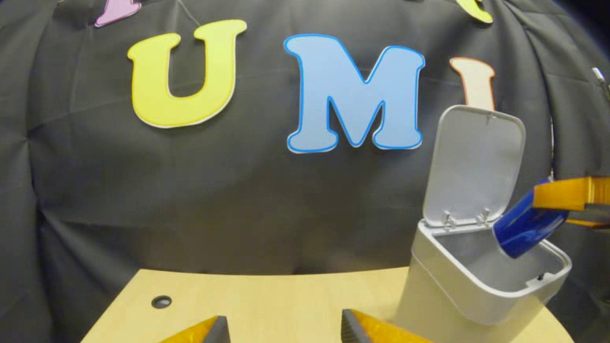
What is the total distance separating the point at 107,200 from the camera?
528mm

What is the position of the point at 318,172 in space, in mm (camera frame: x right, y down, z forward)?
(32, 2, 575)

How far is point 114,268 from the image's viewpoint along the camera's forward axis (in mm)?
564

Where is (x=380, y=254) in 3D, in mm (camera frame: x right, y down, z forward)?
(205, 241, 613)

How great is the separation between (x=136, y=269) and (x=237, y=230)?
14.49 inches

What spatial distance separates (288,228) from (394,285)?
1.082 feet

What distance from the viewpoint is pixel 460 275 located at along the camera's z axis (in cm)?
21.4

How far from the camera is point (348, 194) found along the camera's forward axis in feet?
1.911

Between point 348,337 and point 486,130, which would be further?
point 486,130

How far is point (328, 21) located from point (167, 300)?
2.824 ft

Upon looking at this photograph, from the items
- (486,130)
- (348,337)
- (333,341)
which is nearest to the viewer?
(348,337)

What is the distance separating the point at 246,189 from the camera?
1.854 feet

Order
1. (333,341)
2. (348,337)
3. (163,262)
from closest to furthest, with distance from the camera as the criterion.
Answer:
(348,337) → (333,341) → (163,262)

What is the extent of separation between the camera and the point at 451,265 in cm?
23.6

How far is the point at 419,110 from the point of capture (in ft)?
1.828

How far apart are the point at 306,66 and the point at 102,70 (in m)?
0.545

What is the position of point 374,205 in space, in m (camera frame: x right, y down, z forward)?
(0.169, 0.087, 0.587)

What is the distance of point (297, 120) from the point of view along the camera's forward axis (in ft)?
1.796

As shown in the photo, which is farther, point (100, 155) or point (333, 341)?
point (100, 155)

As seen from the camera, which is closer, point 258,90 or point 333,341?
point 333,341

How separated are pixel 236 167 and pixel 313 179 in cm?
17.7

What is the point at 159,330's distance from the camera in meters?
0.359

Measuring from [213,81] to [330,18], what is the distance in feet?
1.095
